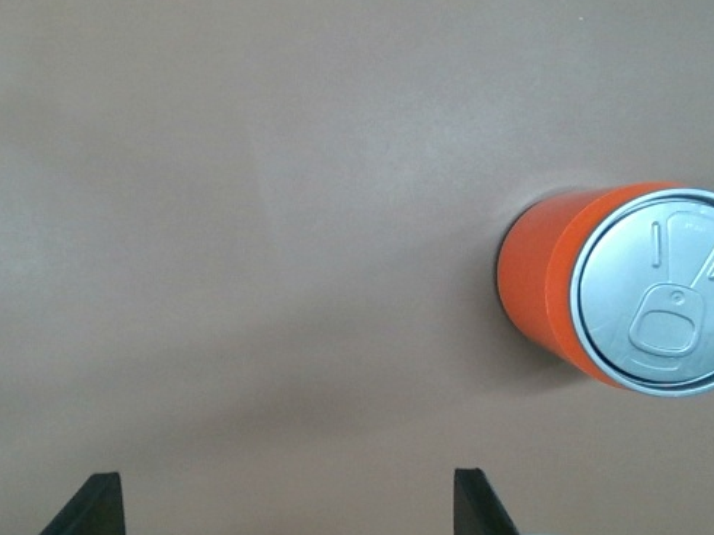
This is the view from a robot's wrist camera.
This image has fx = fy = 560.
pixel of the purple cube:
Not in this picture.
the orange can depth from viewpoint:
450 mm.
